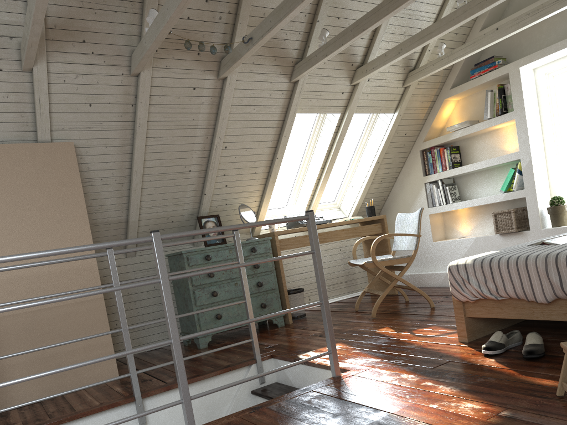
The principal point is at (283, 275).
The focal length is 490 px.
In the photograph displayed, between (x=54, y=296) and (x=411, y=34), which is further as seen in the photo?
(x=411, y=34)

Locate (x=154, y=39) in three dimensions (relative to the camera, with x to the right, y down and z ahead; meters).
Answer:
(-0.69, -1.26, 2.60)

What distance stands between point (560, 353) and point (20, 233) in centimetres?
295

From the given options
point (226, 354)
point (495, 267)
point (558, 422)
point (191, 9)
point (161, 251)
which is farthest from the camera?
point (226, 354)

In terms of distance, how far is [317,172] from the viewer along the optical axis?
4.55 metres

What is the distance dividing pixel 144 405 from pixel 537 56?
384 centimetres

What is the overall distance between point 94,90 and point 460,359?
8.55 feet

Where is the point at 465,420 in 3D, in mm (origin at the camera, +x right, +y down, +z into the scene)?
(614, 486, 1637)

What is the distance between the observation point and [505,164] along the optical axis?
4305mm

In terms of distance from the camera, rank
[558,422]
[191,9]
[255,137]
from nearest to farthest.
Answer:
1. [558,422]
2. [191,9]
3. [255,137]

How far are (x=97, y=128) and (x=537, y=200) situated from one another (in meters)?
3.43

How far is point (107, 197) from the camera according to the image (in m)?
3.57

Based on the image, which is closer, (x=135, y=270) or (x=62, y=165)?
(x=62, y=165)

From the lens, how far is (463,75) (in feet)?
14.7

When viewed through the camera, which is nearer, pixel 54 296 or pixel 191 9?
pixel 54 296

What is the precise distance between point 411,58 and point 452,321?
7.60ft

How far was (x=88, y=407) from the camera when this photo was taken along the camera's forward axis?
8.58 ft

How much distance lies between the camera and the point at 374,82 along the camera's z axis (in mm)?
4089

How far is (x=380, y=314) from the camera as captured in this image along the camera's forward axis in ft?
12.9

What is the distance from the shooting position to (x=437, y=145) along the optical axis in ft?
15.8

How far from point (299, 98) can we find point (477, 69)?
1.67m

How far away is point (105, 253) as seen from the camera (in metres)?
2.61

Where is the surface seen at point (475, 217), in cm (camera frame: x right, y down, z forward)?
(187, -57, 475)
